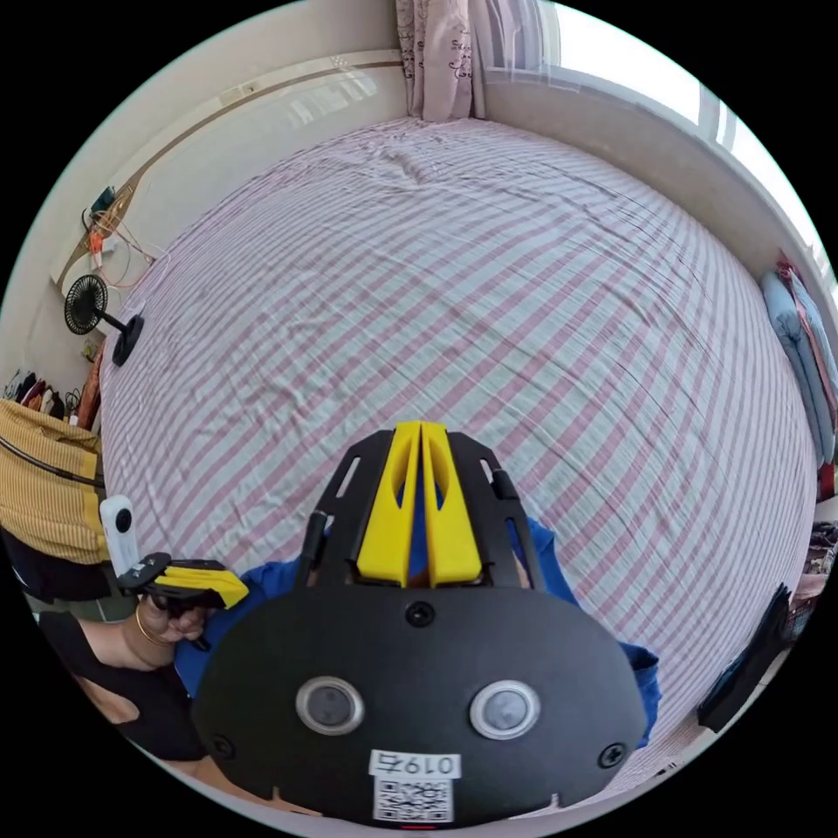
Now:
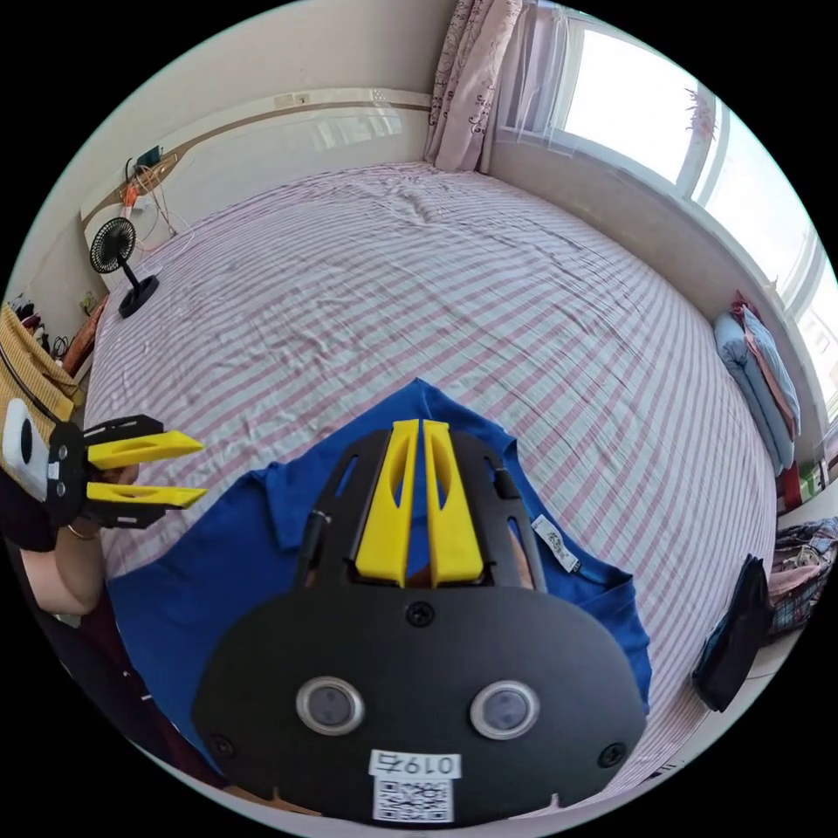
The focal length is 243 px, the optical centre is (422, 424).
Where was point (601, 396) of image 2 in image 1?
[667, 431]
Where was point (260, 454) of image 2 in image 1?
[254, 548]
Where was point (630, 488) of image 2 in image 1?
[683, 554]
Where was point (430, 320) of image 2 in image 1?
[433, 336]
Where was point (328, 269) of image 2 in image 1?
[299, 276]
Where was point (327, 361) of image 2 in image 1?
[305, 421]
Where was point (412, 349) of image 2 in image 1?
[410, 388]
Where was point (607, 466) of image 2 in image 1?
[663, 534]
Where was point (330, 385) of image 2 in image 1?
[312, 457]
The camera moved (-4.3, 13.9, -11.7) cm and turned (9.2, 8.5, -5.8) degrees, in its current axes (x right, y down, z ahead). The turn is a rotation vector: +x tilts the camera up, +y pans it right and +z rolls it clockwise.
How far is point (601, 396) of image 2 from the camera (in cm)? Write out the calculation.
In image 1: (667, 431)
Lens distortion: too large to triangulate
Estimated depth ≈ 39.8 cm
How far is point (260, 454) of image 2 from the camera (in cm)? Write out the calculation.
In image 1: (254, 548)
Lens distortion: too large to triangulate
Estimated depth ≈ 32.4 cm
